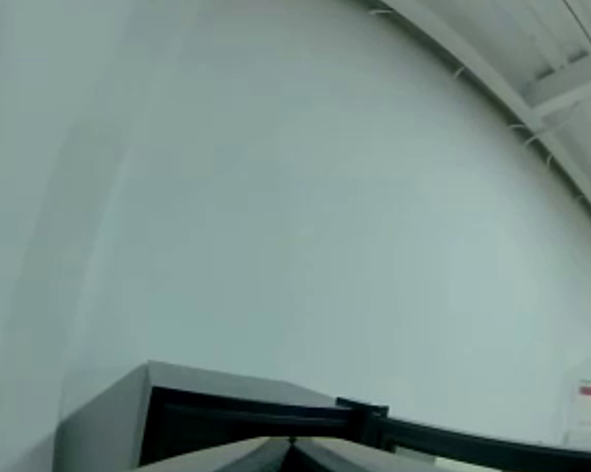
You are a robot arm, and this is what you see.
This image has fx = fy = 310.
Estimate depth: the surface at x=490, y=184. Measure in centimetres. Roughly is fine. 148 centimetres or so.
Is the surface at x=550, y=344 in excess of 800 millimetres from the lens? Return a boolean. True
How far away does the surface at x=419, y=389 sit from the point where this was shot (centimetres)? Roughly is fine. About 96 centimetres.
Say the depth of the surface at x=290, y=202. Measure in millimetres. 896 millimetres.
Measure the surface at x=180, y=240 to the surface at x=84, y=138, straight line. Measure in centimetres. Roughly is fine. ~34 centimetres
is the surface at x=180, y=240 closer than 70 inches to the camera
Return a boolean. True
